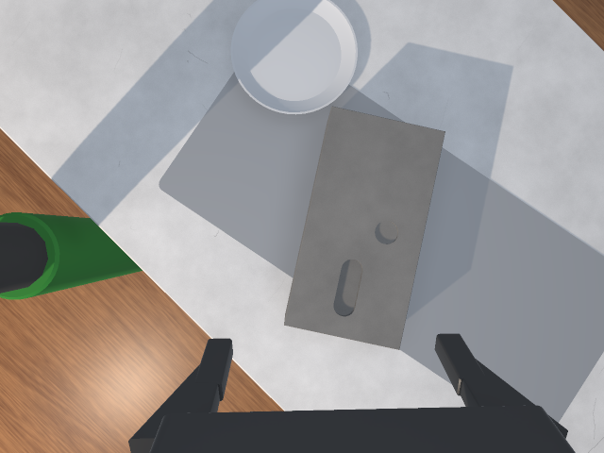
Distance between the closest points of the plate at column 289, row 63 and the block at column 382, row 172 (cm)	1.3 cm
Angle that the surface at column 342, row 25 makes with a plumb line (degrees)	64 degrees
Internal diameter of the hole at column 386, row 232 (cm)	2.3 cm
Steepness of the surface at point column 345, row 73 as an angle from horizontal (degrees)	26 degrees
